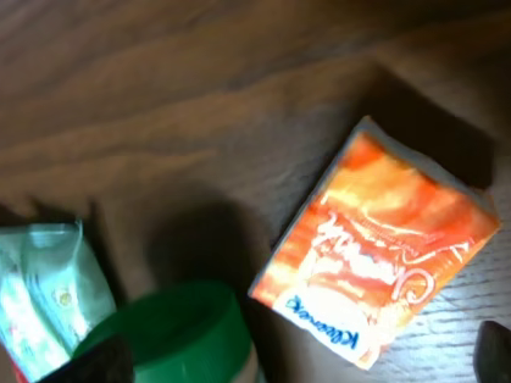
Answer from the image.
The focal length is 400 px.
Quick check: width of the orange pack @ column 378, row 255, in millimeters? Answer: Roughly 53 millimeters.
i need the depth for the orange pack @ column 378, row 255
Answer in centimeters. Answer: Approximately 12.4 centimeters.
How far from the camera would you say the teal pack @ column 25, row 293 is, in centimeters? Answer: About 18.7 centimeters from the camera.
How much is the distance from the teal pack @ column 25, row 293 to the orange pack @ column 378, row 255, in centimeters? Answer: About 16.8 centimeters apart.
